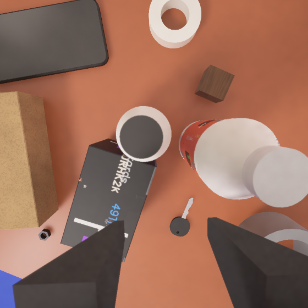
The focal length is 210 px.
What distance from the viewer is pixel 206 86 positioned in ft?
0.783

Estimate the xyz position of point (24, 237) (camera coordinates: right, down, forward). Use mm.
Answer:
(-178, 115, 294)

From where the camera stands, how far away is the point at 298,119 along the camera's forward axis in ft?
0.899

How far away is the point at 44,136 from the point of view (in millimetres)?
265

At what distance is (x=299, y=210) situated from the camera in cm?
29.2

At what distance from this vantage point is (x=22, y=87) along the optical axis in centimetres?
26.6

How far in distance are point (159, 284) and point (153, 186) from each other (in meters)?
0.144

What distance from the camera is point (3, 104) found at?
0.719ft

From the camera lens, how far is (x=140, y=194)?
0.197 m

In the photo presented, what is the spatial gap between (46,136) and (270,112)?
0.286 m

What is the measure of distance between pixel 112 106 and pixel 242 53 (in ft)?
0.569

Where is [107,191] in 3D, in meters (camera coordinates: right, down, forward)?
(-0.042, 0.034, 0.196)

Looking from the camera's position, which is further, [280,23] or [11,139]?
[280,23]

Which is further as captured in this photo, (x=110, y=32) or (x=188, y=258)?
(x=188, y=258)

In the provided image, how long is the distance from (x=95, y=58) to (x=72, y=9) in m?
0.059

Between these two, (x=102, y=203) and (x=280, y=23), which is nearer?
(x=102, y=203)

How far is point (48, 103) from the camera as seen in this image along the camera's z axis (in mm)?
269

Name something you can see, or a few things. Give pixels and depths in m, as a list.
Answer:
- key (181, 222): 0.289 m
- cube (215, 84): 0.239 m
- box (108, 193): 0.196 m
- phone (51, 40): 0.251 m
- nut (42, 236): 0.291 m
- bottle (229, 155): 0.132 m
